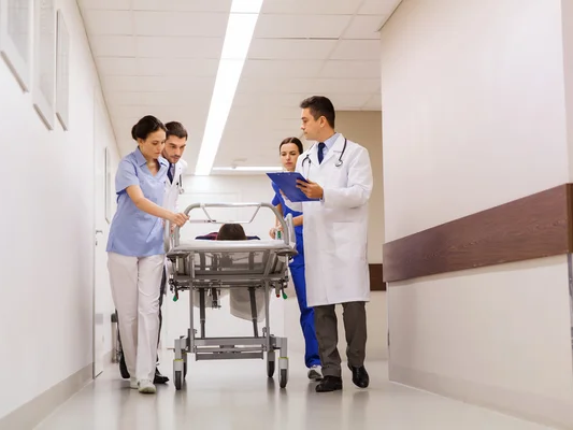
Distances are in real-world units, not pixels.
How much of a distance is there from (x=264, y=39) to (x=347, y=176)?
210 cm

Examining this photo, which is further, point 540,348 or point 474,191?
point 474,191

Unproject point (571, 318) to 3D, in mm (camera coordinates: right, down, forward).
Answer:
(1025, 373, 2893)

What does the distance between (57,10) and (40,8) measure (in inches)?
28.5

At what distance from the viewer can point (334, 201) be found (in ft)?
14.7

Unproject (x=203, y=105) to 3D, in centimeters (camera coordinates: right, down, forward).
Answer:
(-88, -116, 851)

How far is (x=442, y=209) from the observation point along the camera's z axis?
14.7ft

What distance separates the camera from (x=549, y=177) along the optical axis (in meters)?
3.08

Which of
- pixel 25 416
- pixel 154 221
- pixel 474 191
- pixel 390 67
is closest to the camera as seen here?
pixel 25 416

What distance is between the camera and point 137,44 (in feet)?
21.2

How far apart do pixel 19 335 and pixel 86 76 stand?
11.7ft

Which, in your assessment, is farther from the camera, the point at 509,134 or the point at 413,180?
the point at 413,180

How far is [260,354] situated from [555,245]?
2404 mm

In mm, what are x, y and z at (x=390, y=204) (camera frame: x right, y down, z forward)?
(745, -73, 5739)

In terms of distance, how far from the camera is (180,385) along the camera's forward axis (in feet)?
15.7

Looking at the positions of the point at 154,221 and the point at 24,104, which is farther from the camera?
the point at 154,221

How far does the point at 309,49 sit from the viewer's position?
6.70 meters

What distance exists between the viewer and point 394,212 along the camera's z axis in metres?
5.66

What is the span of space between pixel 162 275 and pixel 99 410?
50.4 inches

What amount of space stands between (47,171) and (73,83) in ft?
5.03

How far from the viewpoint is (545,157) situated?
3.12 metres

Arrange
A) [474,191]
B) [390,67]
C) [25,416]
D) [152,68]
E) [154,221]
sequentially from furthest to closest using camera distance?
[152,68], [390,67], [154,221], [474,191], [25,416]

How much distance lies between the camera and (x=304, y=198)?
449 cm
